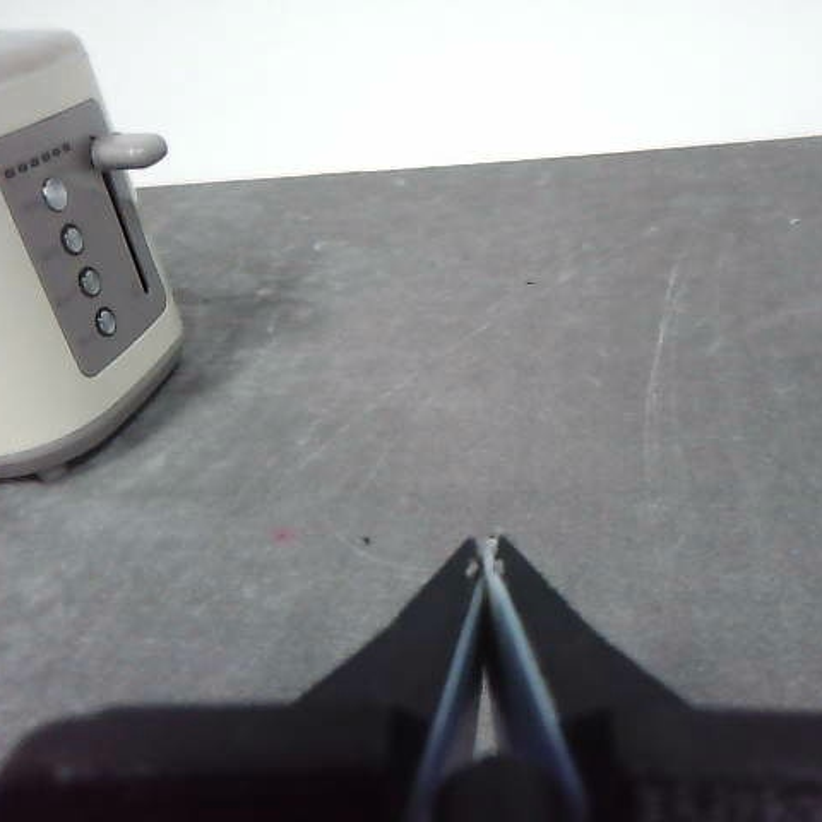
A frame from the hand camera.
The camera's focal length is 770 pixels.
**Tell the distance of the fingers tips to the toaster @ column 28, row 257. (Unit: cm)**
~30 centimetres

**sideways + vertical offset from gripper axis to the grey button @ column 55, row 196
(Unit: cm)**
left 19 centimetres, up 4 centimetres

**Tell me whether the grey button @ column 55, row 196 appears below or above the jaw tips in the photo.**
above

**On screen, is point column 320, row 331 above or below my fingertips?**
above

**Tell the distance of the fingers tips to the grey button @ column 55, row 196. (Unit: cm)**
~31 centimetres

